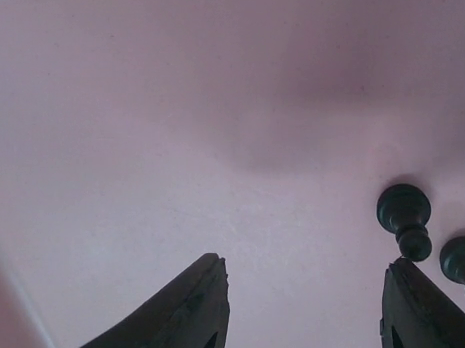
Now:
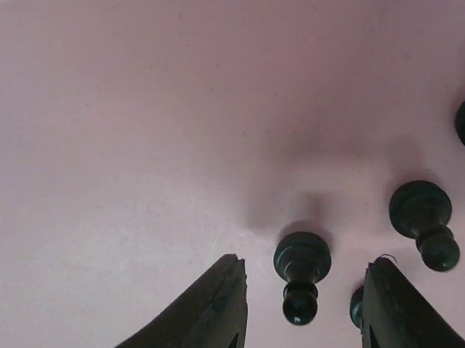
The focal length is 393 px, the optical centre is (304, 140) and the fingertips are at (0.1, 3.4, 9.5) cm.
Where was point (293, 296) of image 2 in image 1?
[409, 235]
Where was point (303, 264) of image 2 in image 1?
[408, 211]
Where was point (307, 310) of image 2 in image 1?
[423, 247]
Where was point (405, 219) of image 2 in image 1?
out of view
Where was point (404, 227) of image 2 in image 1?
out of view
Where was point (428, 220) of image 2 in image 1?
out of view
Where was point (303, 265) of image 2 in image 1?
[408, 212]
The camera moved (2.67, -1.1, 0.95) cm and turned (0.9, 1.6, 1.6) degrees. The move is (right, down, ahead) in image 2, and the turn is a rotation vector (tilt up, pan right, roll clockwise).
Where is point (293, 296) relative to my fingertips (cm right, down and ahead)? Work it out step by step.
Match in image 1: (409, 235)
Lens distortion: small
Without the rotation = (409, 235) rotated by (-0.9, -1.6, -1.6) degrees = (400, 238)
Parallax in x = 400 - 293 = 107 px
Pixels from centre = 400 - 304 = 96 px
Depth = (focal length · move right - pixels from centre · move ahead) / parallax = (393 · 2.67 - 96 · 0.95) / 107 = (1049.31 - 91.2) / 107 = 958.11 / 107 = 9.0 cm
Right of the camera = (x - centre x) · depth / focal length = (293 - 304) · 9.0 / 393 = -0.3 cm
Down from the camera = (y - centre y) · depth / focal length = (296 - 140) · 9.0 / 393 = 3.6 cm
Offset = (right, down, depth) - fingertips = (-0.3, 3.6, 9.0) - (0.1, 3.4, 9.5) = (-0.4, 0.2, -0.5) cm
Is that point where the fingertips would close? yes
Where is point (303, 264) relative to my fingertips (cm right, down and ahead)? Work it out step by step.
Match in image 1: (408, 211)
Lens distortion: small
Without the rotation = (408, 211) rotated by (-0.9, -1.6, -1.6) degrees = (399, 214)
Parallax in x = 399 - 303 = 96 px
Pixels from centre = 399 - 304 = 95 px
Depth = (focal length · move right - pixels from centre · move ahead) / parallax = (393 · 2.67 - 95 · 0.95) / 96 = (1049.31 - 90.25) / 96 = 959.06 / 96 = 10.0 cm
Right of the camera = (x - centre x) · depth / focal length = (303 - 304) · 10.0 / 393 = 0.0 cm
Down from the camera = (y - centre y) · depth / focal length = (264 - 140) · 10.0 / 393 = 3.2 cm
Offset = (right, down, depth) - fingertips = (0.0, 3.2, 10.0) - (0.1, 3.4, 9.5) = (-0.1, -0.2, 0.5) cm
Is that point where the fingertips would close? maybe
